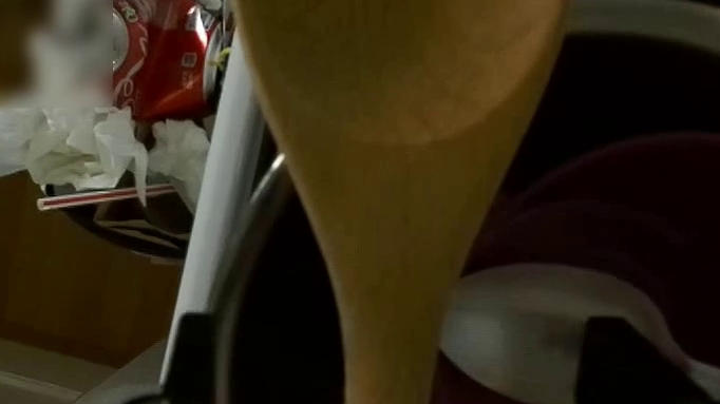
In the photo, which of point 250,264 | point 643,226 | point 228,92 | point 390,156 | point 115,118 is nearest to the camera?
point 390,156

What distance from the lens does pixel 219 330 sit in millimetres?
179

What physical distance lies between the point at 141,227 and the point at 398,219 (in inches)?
19.31

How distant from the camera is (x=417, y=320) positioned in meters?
0.151

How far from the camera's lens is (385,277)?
148mm

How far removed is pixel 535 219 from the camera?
0.205m

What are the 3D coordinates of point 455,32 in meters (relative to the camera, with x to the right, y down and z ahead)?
(0.016, -0.030, 0.145)

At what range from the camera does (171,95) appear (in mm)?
573

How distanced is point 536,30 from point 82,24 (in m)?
0.454

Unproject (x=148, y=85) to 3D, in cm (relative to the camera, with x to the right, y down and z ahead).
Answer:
(-15.4, -8.5, 55.7)

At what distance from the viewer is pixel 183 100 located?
57.4cm

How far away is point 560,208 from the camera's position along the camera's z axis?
0.667 feet

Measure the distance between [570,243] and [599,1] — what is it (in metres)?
0.061

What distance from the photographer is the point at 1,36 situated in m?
1.217

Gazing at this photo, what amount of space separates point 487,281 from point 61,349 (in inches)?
46.17

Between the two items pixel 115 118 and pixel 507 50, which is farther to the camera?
pixel 115 118

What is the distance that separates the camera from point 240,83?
0.310m

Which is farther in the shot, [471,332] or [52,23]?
[52,23]

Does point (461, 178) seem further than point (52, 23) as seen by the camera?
No

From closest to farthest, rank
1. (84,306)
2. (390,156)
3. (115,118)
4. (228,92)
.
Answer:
(390,156), (228,92), (115,118), (84,306)

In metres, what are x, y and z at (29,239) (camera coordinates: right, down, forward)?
(-0.547, 0.061, 1.223)

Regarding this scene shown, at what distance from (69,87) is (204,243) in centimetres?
27.6

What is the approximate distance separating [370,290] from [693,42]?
3.64 inches
